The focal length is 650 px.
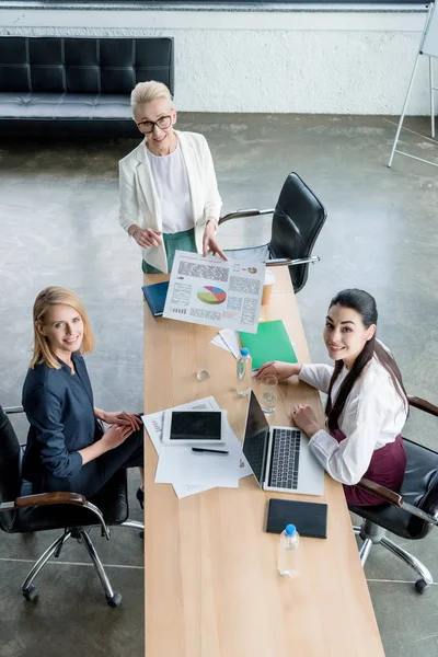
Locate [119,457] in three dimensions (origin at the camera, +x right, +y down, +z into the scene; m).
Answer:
(-0.42, 0.54, 2.74)

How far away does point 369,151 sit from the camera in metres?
6.28

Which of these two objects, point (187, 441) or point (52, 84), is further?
point (52, 84)

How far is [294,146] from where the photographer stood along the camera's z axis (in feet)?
20.9

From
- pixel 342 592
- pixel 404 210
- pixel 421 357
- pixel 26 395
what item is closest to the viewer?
pixel 342 592

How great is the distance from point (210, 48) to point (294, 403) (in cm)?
500

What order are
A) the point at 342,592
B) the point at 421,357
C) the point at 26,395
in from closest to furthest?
the point at 342,592
the point at 26,395
the point at 421,357

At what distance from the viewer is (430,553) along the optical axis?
306cm

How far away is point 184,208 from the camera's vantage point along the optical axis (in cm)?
331

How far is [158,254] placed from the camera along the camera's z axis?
3328 millimetres

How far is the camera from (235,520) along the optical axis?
222 cm

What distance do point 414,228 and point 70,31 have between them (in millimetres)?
3943

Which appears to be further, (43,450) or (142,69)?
(142,69)

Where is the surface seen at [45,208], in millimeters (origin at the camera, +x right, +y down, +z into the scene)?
(-1454, -1005, 5449)

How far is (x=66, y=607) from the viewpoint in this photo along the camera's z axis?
2.85m

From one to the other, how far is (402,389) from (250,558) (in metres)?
0.86

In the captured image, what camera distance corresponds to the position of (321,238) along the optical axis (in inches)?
203

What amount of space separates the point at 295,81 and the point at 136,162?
4.15m

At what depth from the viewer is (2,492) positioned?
2467 millimetres

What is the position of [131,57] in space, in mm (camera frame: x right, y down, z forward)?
(-831, -2586, 6207)

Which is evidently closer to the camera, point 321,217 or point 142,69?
point 321,217

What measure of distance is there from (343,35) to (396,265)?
2.92 metres

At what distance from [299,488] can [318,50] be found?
5.46 meters
